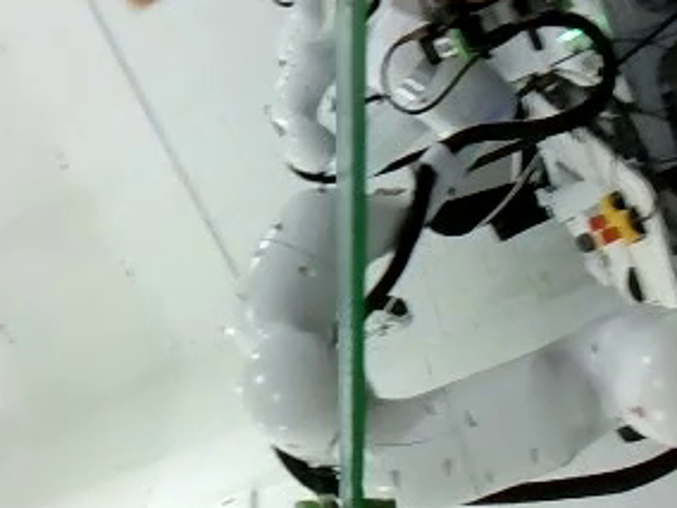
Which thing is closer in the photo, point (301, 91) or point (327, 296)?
point (327, 296)

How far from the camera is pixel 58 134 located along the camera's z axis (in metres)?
5.139

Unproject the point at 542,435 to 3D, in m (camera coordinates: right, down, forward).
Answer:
(0.183, 0.160, 0.739)

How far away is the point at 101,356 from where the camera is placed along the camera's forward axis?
19.276 ft

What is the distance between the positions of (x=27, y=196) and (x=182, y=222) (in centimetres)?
103.2

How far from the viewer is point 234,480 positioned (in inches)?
179.53

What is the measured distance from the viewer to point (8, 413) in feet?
19.386

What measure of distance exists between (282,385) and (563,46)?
127.0 centimetres

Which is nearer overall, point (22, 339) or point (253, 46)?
point (253, 46)

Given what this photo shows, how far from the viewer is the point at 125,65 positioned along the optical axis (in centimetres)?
502.4

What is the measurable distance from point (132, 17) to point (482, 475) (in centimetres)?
466.9

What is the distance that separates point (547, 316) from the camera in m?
4.695

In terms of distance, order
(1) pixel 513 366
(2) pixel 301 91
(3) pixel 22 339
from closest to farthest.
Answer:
(1) pixel 513 366
(2) pixel 301 91
(3) pixel 22 339

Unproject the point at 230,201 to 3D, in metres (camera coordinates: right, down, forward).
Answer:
(-0.703, -0.345, 5.542)

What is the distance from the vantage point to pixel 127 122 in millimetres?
5187

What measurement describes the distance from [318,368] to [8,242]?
5088 mm

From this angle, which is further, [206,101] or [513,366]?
[206,101]

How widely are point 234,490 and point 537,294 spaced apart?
2.063 m

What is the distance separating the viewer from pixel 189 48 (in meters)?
5.061

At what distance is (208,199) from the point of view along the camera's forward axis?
5.507 m

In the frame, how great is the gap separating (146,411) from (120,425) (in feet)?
0.676

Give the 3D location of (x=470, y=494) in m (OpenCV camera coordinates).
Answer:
(0.120, 0.215, 0.742)

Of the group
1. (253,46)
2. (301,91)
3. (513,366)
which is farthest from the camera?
(253,46)
